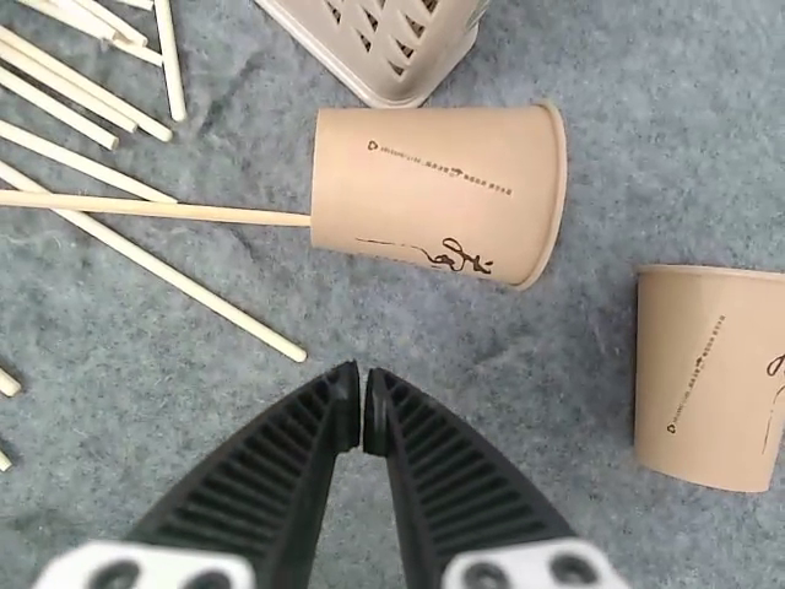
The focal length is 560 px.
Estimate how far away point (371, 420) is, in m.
0.124
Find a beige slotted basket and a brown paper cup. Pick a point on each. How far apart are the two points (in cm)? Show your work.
Beige slotted basket: at (390, 49), depth ≈ 20.8 cm
Brown paper cup: at (709, 395), depth ≈ 21.8 cm
Offset across the image ≈ 18.0 cm
Depth offset = 21.8 - 20.8 = 1.0 cm
Distance = sqrt(offset across the image^2 + depth offset^2) = sqrt(18.0^2 + 1.0^2) = 18.0 cm
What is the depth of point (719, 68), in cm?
29.4
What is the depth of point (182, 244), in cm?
23.0
